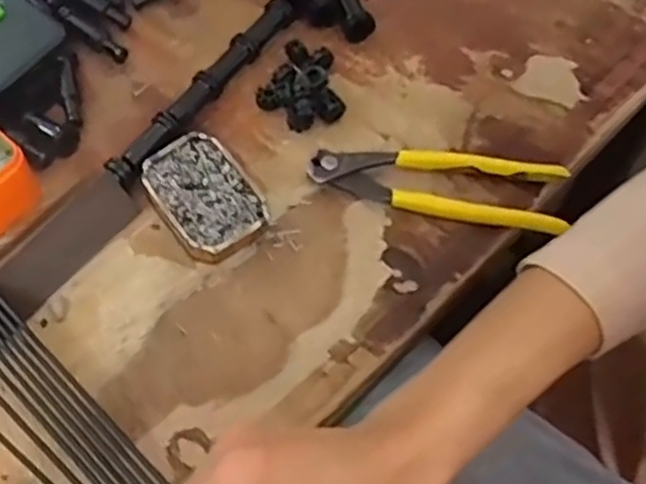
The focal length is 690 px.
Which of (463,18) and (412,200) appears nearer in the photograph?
(412,200)

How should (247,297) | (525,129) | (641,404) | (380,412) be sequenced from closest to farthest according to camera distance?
(380,412) → (247,297) → (525,129) → (641,404)

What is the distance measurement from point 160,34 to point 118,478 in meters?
0.343

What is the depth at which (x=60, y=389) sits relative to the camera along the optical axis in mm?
379

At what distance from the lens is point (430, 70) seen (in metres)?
0.517

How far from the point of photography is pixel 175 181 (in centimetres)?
45.5

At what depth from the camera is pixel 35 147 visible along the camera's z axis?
0.468 meters

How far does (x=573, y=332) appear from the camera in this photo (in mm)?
353

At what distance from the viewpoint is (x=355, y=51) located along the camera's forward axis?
1.729ft

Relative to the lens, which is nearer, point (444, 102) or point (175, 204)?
point (175, 204)

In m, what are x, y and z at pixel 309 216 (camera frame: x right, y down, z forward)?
(-0.010, -0.017, 0.467)

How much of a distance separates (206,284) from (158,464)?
112mm

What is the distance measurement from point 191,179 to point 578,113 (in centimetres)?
27.0

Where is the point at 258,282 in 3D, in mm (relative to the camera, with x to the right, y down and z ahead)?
(-43, 26, 445)

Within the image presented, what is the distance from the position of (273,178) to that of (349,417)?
16.7 centimetres

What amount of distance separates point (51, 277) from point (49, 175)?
86 millimetres

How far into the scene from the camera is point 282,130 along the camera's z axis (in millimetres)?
493

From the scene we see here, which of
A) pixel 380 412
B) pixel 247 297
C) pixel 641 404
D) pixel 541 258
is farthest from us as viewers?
pixel 641 404

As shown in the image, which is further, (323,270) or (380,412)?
(323,270)

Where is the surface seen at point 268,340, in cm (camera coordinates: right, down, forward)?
(-3.5, 6.0, 42.6)

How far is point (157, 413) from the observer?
1.321ft

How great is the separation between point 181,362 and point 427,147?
22.5cm

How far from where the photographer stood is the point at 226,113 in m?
0.498
